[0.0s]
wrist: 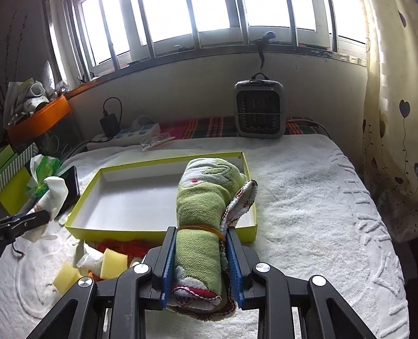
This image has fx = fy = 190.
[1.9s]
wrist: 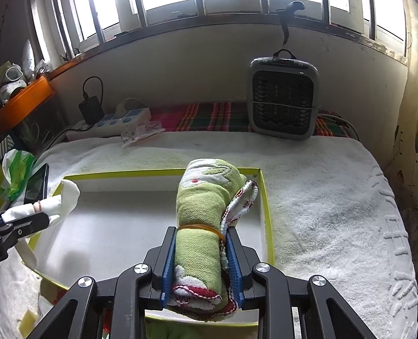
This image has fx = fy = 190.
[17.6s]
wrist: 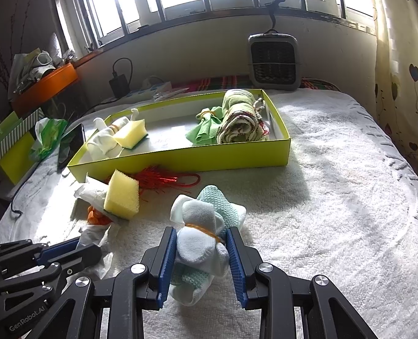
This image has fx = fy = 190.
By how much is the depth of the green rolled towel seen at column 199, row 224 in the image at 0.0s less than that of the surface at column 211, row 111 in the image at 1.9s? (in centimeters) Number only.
30.1
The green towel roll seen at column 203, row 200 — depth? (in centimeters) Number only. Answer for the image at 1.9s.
11.4
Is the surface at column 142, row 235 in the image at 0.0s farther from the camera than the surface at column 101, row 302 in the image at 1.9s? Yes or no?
Yes.
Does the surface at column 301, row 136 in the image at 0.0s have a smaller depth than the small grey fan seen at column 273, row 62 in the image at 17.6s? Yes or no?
No.
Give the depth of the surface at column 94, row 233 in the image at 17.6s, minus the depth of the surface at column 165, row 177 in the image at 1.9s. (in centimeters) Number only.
-7.0
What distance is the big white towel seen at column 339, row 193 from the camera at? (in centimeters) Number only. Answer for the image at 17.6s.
15.2
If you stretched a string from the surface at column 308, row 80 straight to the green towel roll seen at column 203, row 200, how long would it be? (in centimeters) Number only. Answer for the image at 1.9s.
23.4
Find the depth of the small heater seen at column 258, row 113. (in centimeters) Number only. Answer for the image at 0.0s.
38.1
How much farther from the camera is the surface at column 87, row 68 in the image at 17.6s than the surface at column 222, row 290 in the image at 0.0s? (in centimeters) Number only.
45.1
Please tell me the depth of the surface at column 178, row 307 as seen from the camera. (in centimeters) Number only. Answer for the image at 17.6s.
10.4
